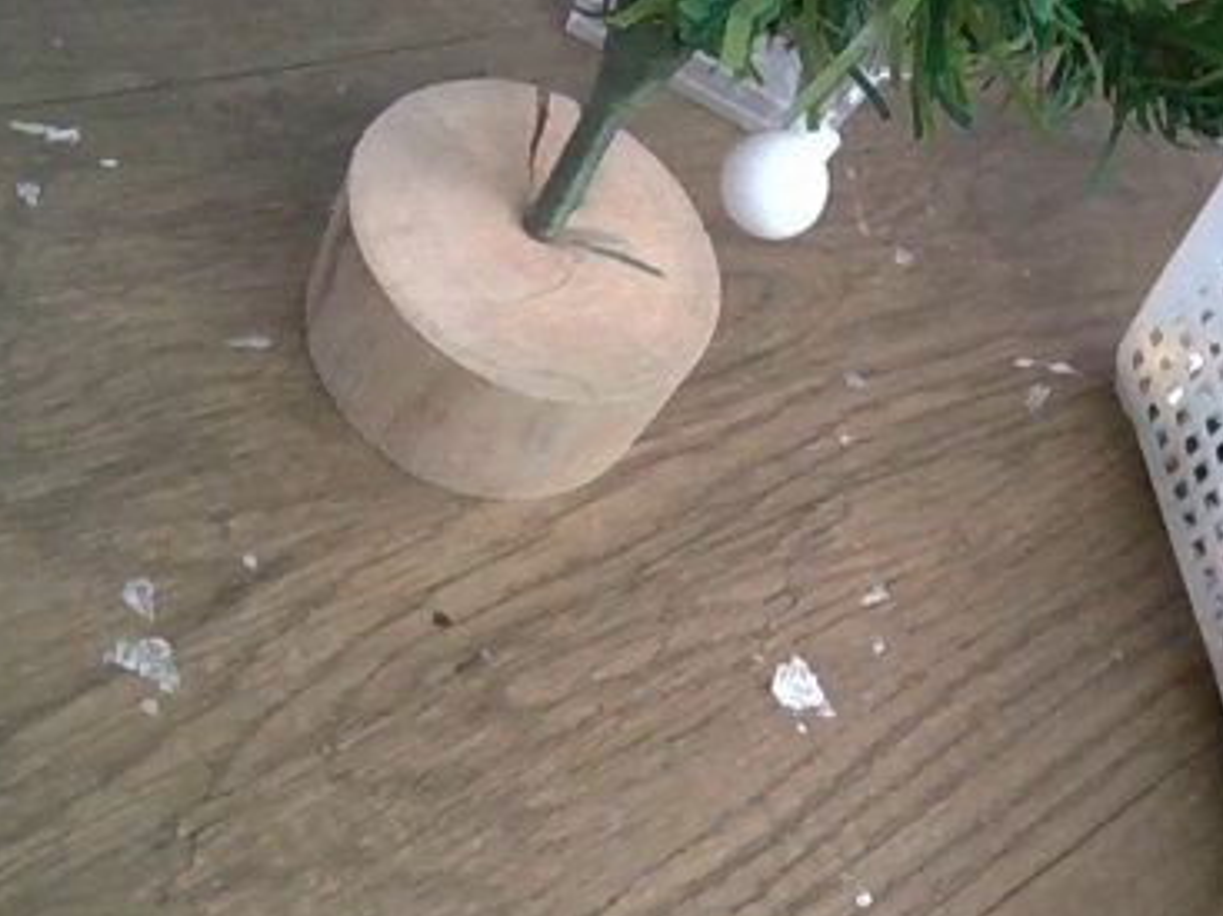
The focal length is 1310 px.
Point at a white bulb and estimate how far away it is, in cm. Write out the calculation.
Position in the image: (774, 181)
Opposite edges: (721, 183), (828, 183)
Size in pixels = 828 - 721 = 107 px
Physical size ~ 1.5 cm
Distance = focal length * physical size / size in pixels = 1310 * 1.5 / 107 = 18.4 cm
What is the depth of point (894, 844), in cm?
35.3
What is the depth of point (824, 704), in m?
0.361
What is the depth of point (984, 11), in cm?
12.7
